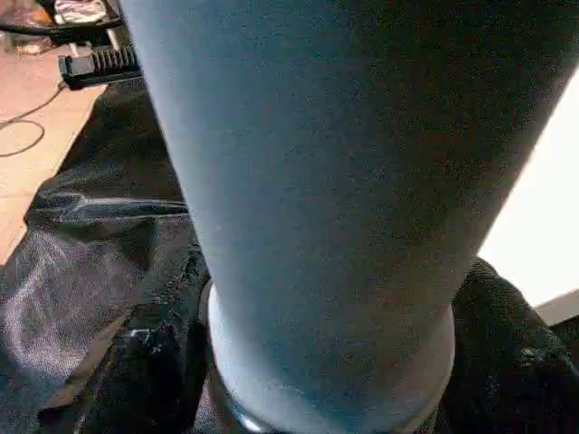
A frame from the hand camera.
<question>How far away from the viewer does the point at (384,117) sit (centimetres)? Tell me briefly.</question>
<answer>The range from the camera to the point at (384,117) is 3.7 centimetres.</answer>
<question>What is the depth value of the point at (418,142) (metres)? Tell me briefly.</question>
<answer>From the viewpoint of this photo, the point at (418,142) is 0.038 metres away.</answer>
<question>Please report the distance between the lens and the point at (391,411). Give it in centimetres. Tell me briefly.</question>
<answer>Relative to the camera, the point at (391,411) sits at a depth of 7.1 centimetres.</answer>
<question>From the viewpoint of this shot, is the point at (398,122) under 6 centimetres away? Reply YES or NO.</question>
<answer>YES.</answer>
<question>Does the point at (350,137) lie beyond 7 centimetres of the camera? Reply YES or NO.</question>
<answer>NO.</answer>
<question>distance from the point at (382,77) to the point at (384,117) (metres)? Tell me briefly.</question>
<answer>The point at (384,117) lies at a distance from the point at (382,77) of about 0.004 metres.</answer>
